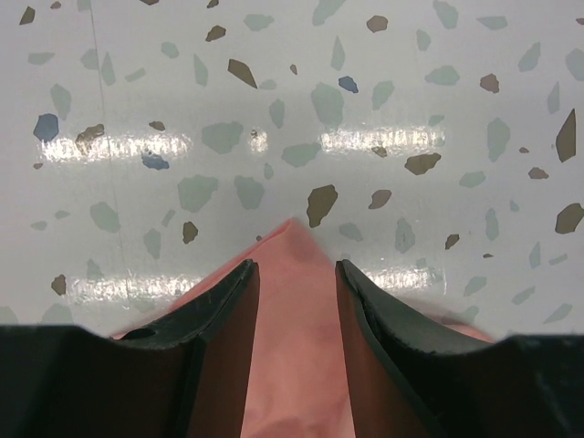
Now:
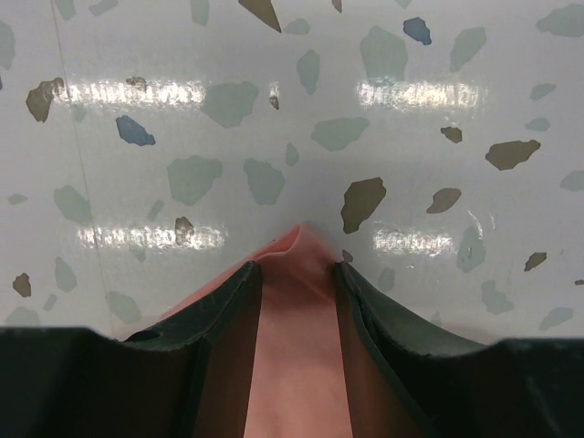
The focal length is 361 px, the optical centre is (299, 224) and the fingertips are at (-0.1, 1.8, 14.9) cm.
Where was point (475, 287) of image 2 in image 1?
[411, 264]
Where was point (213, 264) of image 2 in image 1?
[213, 259]
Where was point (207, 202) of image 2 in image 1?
[208, 209]
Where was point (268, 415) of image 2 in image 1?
[263, 385]
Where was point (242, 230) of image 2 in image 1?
[235, 230]
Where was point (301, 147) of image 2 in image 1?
[275, 165]
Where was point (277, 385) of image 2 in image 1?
[271, 357]
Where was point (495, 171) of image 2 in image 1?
[413, 175]
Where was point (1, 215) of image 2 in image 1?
[48, 228]
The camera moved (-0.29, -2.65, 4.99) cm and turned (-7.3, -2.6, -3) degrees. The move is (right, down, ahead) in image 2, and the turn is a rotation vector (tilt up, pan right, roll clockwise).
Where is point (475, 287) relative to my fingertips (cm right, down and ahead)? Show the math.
In image 1: (411, 264)
Lens distortion: small
Without the rotation = (411, 264) rotated by (7.3, 2.6, 3) degrees = (427, 224)
Shift in y = 224 - 287 = -63 px
Pixels from centre = 224 - 224 = 0 px
Depth = (focal length * move down - pixels from centre * move ahead) / shift = (361 * (-2.65) - 0 * 4.99) / (-63) = (-956.65 - 0) / (-63) = -956.65 / (-63) = 15.2 cm
Right of the camera = (x - centre x) * depth / focal length = (475 - 299) * 15.2 / 361 = 7.4 cm
Down from the camera = (y - centre y) * depth / focal length = (287 - 224) * 15.2 / 361 = 2.7 cm
From the fingertips = (right, down, depth) - fingertips = (7.4, 2.7, 15.2) - (-0.1, 1.8, 14.9) = (7.5, 0.9, 0.3) cm
Between the fingers? no
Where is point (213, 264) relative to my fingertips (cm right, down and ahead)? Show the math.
In image 1: (213, 259)
Lens distortion: small
Without the rotation = (213, 259) rotated by (7.3, 2.6, 3) degrees = (230, 209)
Shift in y = 209 - 264 = -55 px
Pixels from centre = 209 - 224 = -15 px
Depth = (focal length * move down - pixels from centre * move ahead) / shift = (361 * (-2.65) - (-15) * 4.99) / (-55) = (-956.65 - (-74.85)) / (-55) = -881.8 / (-55) = 16.0 cm
Right of the camera = (x - centre x) * depth / focal length = (213 - 299) * 16.0 / 361 = -3.8 cm
Down from the camera = (y - centre y) * depth / focal length = (264 - 224) * 16.0 / 361 = 1.8 cm
From the fingertips = (right, down, depth) - fingertips = (-3.8, 1.8, 16.0) - (-0.1, 1.8, 14.9) = (-3.7, 0.0, 1.1) cm
Between the fingers? maybe
